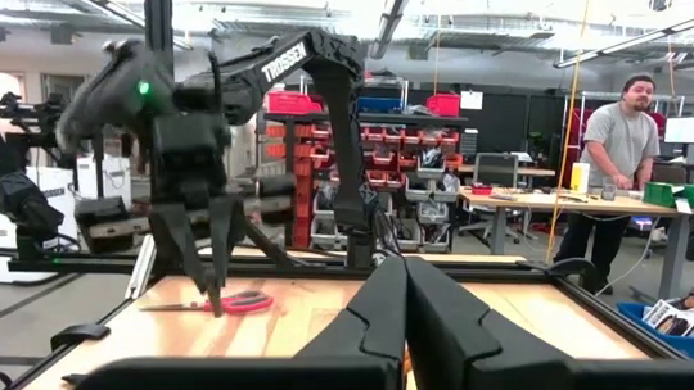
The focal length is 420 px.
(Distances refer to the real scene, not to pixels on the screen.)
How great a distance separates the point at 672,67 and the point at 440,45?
2.757 meters

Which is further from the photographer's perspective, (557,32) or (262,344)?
(557,32)

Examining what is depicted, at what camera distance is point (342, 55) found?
631 millimetres

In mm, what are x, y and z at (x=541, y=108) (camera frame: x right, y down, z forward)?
(2269, -1008, 4759)

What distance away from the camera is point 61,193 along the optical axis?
9.604ft

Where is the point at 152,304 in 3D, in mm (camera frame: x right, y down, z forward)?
(-294, 167, 632)

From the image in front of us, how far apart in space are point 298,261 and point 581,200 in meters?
2.227

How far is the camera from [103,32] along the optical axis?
489.4 cm

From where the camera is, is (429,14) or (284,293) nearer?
(284,293)

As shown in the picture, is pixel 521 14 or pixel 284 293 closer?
pixel 284 293

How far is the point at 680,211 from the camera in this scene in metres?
2.334

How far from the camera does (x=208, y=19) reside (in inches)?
194.42

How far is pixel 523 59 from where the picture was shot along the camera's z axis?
4.951 metres

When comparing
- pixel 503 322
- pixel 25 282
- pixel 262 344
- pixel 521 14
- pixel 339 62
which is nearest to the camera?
pixel 503 322

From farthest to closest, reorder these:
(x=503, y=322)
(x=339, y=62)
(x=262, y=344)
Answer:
1. (x=339, y=62)
2. (x=262, y=344)
3. (x=503, y=322)

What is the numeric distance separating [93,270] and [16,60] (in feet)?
18.152

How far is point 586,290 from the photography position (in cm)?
70.3

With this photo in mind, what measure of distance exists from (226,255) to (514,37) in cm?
530.0

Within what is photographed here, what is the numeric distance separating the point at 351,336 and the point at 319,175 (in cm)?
272.1

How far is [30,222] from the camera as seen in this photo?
72.7 cm

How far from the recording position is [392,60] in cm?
503.0

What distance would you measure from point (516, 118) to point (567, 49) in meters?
1.085

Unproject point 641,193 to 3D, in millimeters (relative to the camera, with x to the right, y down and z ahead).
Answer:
(1988, -13, 2710)
